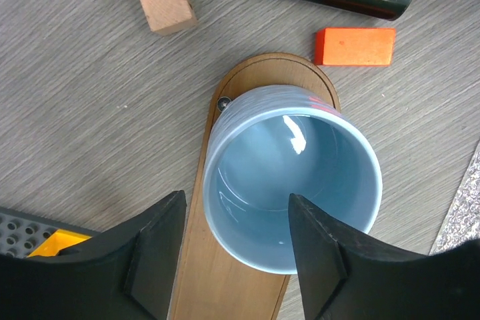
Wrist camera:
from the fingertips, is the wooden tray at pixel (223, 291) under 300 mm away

yes

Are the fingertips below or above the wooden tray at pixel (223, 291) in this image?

above

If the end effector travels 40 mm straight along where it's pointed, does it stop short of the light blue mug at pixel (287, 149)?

yes

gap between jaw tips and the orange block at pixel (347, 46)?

about 138 mm

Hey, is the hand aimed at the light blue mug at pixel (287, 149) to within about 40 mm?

no

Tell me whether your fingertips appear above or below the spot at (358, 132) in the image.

below

